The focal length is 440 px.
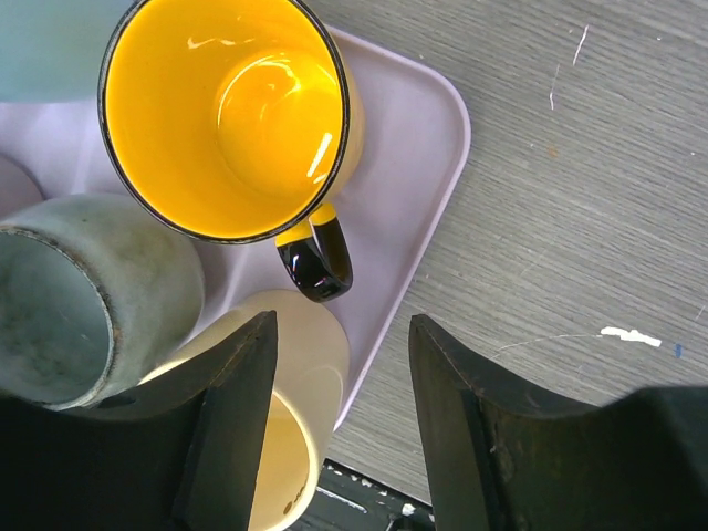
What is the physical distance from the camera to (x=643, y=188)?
21.2 cm

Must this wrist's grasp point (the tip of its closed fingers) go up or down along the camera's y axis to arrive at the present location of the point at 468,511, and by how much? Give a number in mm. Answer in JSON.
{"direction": "down", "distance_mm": 26}

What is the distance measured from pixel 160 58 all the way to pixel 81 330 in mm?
155

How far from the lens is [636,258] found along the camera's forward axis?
0.723 feet

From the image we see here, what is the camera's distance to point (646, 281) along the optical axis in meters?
0.222

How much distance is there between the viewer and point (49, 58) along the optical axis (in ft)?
0.554

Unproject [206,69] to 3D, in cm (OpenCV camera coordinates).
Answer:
(-5.9, -8.5, 18.1)

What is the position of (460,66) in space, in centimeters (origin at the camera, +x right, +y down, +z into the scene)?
(5.5, -9.9, 21.1)

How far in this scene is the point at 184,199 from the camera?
0.548 feet

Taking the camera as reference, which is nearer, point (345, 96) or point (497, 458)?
point (497, 458)

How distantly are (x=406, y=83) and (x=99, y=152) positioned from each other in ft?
0.571

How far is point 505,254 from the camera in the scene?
229 mm

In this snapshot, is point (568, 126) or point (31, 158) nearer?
point (568, 126)

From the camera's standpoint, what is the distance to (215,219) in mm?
164

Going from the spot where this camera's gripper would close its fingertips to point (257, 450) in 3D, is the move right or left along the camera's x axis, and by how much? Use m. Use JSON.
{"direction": "left", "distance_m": 0.022}

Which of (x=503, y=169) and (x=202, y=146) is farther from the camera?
(x=503, y=169)

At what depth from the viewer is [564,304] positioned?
23.1cm

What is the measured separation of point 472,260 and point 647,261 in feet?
0.287

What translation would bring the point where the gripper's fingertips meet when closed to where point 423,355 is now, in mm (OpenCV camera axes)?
(23, 6, -30)

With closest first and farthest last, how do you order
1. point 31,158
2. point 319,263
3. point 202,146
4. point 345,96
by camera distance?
1. point 345,96
2. point 319,263
3. point 202,146
4. point 31,158

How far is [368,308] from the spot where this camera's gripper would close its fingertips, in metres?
0.095

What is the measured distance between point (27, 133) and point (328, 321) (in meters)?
0.203

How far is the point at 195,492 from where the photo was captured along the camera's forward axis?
2.76 inches

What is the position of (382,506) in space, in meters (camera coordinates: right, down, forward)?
(0.022, 0.151, 0.276)

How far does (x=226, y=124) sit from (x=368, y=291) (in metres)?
0.113

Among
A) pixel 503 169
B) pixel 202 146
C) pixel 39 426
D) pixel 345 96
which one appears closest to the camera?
pixel 39 426

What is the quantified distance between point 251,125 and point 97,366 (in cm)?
14.3
